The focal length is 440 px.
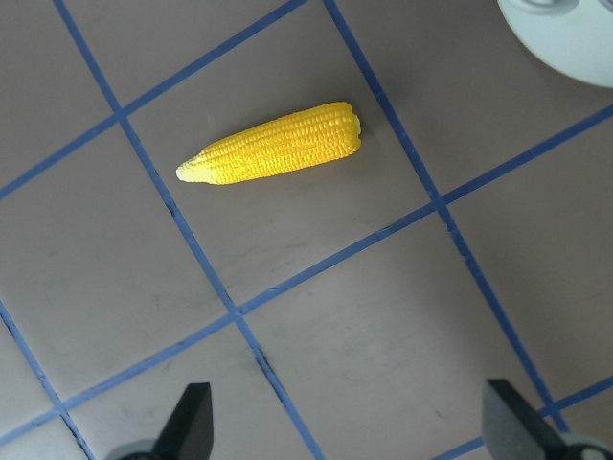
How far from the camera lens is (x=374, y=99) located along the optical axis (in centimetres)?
43.4

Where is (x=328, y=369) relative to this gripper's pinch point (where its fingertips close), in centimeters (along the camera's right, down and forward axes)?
(0.7, 9.0, 30.8)

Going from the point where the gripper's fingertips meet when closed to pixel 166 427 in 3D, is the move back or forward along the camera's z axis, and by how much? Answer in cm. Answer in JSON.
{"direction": "back", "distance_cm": 4.3}

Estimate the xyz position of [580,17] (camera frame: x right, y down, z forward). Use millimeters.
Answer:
(188, -147, 307)

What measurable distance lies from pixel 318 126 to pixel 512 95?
0.19 metres

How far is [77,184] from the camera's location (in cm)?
47.4

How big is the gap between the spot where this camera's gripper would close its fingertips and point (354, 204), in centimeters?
30.0

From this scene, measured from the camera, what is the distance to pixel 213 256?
1.536ft

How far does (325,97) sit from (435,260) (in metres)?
0.20

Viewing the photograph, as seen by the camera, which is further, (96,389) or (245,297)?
(96,389)

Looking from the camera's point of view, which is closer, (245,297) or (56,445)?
(245,297)

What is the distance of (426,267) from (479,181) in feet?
0.32

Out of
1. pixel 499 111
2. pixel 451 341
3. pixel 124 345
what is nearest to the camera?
pixel 499 111

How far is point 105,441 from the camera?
0.51m

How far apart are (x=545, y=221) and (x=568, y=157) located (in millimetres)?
64

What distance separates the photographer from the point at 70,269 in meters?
0.49

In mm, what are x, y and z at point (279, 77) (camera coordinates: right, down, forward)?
(-31, -151, 441)

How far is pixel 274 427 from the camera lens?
1.582 ft

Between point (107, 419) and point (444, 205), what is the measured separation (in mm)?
440

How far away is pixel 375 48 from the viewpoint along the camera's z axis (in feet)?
1.41

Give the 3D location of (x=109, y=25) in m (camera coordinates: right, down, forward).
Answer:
(-0.206, -0.209, 0.452)

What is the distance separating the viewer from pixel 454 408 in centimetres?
45.9

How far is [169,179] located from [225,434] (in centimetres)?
28.5

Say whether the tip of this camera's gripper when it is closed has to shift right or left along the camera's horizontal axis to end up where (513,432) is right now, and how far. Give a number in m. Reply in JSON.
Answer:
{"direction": "right", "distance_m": 0.045}

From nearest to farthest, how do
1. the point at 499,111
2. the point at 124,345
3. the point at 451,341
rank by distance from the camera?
the point at 499,111, the point at 451,341, the point at 124,345

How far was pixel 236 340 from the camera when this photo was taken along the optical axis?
0.47 m

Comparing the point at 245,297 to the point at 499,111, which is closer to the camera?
the point at 499,111
